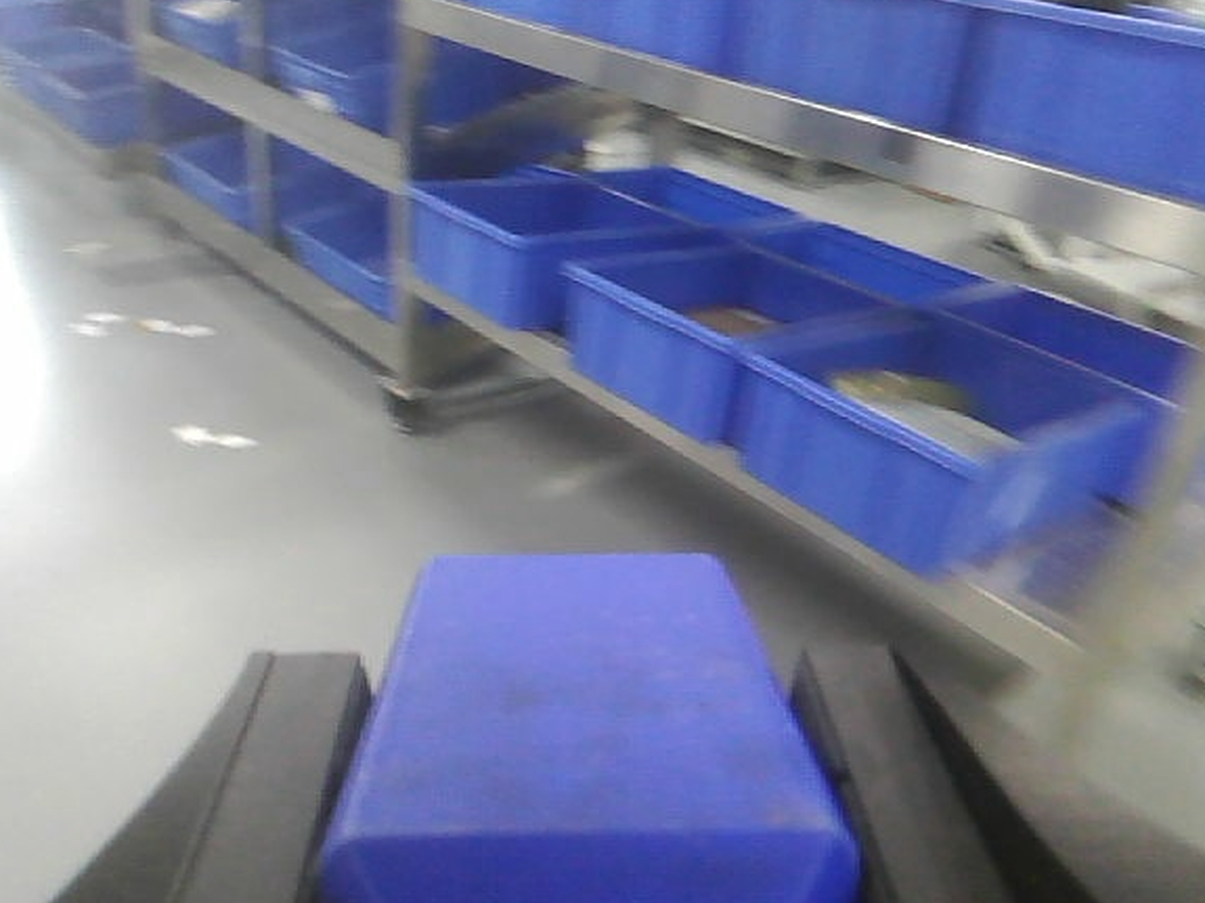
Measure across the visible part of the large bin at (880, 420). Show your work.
Physical size ~ 52.1 cm
Edges: (748, 365), (1088, 507)
Size in the image = sqrt((1088 - 748)**2 + (507 - 365)**2) = 368 px
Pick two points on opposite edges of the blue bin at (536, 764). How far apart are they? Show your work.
Physical size ~ 4.2 cm
Edges: (353, 764), (818, 764)
Size in the image = 818 - 353 = 465 px
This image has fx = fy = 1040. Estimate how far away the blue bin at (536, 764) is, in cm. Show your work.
Distance from the camera = focal length * physical size / size in the image = 1040 * 4.2 / 465 = 9.4 cm
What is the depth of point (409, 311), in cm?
216.3
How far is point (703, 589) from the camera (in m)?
0.121
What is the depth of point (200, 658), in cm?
156.7
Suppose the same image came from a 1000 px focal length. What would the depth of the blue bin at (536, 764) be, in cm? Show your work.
Distance from the camera = focal length * physical size / size in the image = 1000 * 4.2 / 465 = 9.0 cm
